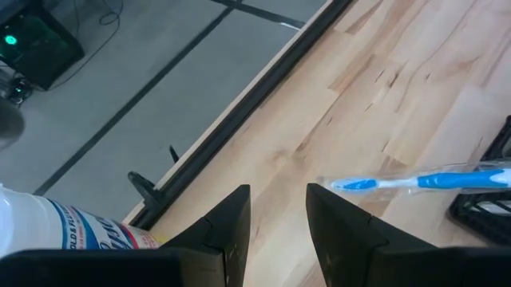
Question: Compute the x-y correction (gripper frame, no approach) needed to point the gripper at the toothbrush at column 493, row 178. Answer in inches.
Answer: The in-plane displacement from the gripper axis to the toothbrush at column 493, row 178 amounts to 6.2 in to the right and 1.1 in down.

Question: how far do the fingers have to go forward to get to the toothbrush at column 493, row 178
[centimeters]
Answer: 6.8 cm ahead.

